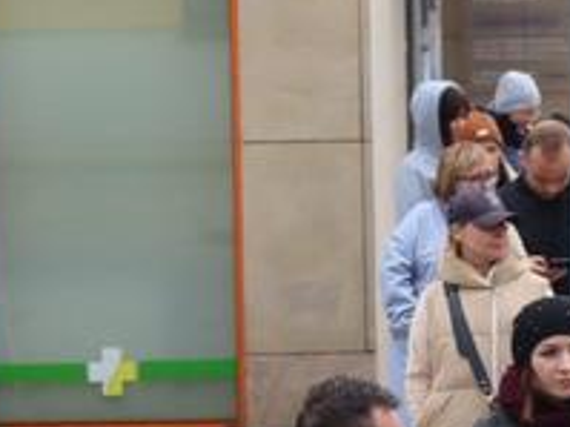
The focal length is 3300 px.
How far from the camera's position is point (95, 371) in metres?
16.5

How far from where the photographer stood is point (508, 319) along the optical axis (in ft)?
32.2

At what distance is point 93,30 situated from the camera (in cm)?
1650

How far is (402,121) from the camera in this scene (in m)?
21.1

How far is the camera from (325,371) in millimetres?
16118

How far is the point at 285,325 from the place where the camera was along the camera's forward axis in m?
16.2

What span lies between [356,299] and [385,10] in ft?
7.71

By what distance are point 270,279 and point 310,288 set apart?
0.20m

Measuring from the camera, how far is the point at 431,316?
9758 mm

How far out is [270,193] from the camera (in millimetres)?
16250

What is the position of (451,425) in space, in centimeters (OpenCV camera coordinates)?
(48, 61, 954)

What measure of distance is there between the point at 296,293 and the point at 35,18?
74.8 inches

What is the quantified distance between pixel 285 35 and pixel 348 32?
1.03 ft

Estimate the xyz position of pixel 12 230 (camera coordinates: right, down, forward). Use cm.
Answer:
(-136, 9, 1655)

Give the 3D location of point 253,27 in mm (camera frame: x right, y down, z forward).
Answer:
(-155, -915, 16217)

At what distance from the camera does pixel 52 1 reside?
1643 cm

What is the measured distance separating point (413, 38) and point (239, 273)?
28.1 ft
